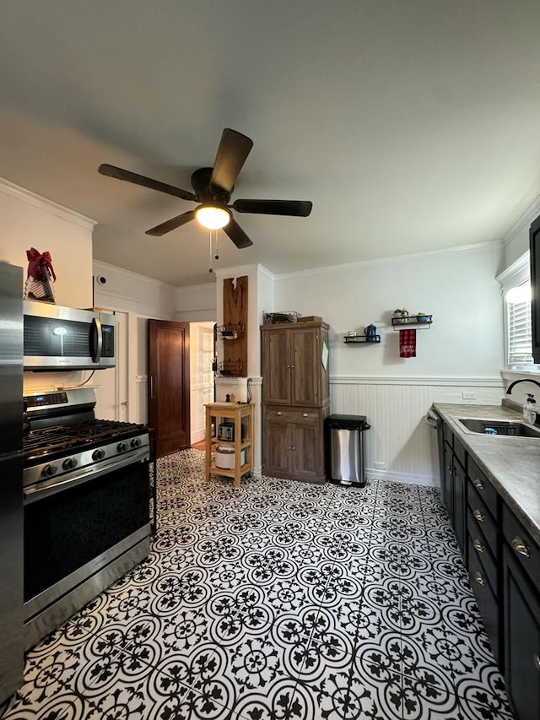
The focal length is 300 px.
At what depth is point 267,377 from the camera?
385cm

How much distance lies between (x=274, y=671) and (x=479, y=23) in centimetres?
282

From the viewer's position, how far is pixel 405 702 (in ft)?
4.15

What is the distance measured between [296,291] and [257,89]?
2.86 metres

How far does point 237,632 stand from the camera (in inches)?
62.8

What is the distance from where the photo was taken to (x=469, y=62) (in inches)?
49.5

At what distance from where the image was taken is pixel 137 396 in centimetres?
430

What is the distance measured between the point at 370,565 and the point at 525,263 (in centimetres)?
275

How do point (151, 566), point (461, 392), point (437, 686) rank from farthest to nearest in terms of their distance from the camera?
point (461, 392) > point (151, 566) > point (437, 686)

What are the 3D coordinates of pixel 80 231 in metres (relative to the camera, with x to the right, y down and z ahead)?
(-1.62, -1.09, 2.54)

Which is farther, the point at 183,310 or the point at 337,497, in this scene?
the point at 183,310

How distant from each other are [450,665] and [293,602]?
2.67 ft

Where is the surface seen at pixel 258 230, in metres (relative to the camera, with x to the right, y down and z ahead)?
(-0.11, -1.23, 2.82)

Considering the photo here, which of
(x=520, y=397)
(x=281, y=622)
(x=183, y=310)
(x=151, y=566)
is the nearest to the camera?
(x=281, y=622)

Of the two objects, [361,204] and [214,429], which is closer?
[361,204]

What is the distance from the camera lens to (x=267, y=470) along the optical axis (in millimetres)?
3797

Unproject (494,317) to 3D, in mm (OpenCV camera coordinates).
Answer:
(2440, -459, 3248)

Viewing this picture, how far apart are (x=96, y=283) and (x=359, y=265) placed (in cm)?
337

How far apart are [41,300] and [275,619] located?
98.1 inches

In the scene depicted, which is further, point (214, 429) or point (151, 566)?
point (214, 429)

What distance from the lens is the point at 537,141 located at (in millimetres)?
1704

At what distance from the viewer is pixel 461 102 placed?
1.46 m

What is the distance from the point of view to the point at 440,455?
296 cm
